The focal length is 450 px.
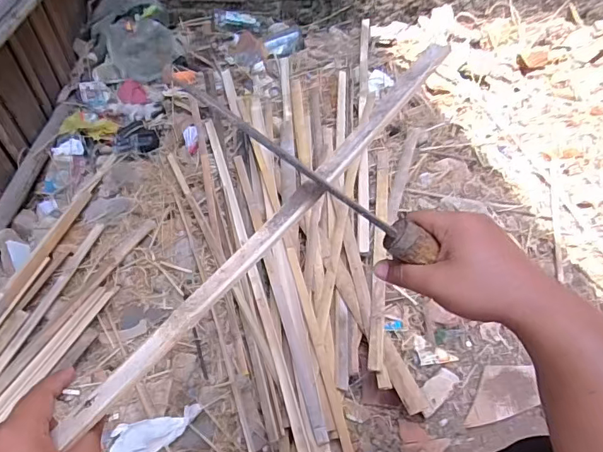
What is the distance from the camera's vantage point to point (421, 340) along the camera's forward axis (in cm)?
84.4

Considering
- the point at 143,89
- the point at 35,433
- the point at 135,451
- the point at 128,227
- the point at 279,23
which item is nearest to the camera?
the point at 35,433

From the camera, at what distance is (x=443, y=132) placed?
1154 millimetres

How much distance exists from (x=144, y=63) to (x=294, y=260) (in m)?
0.829

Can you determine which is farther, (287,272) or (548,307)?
(287,272)

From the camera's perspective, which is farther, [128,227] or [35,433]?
[128,227]

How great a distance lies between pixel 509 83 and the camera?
1.279 m

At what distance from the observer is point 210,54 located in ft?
4.470

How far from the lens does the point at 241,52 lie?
1.365 meters

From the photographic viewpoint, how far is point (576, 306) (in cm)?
32.4

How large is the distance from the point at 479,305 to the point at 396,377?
45.3 cm

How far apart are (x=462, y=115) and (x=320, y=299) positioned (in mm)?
643

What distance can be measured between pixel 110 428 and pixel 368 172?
2.473 feet

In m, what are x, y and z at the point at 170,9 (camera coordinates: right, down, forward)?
(-0.417, -0.676, 1.449)

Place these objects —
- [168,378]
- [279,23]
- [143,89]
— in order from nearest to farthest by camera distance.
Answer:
[168,378] < [143,89] < [279,23]

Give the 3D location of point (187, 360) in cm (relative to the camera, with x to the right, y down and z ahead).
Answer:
(-21.4, 25.3, 81.0)

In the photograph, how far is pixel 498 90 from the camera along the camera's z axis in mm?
1256

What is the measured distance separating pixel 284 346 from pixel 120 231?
1.517ft

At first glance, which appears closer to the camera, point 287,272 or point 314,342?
point 314,342

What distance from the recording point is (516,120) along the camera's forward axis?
1.193 metres

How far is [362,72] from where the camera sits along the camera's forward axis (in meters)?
1.293

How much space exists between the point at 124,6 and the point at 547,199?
1270 mm

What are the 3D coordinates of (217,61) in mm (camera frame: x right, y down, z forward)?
(-249, -475, 1346)
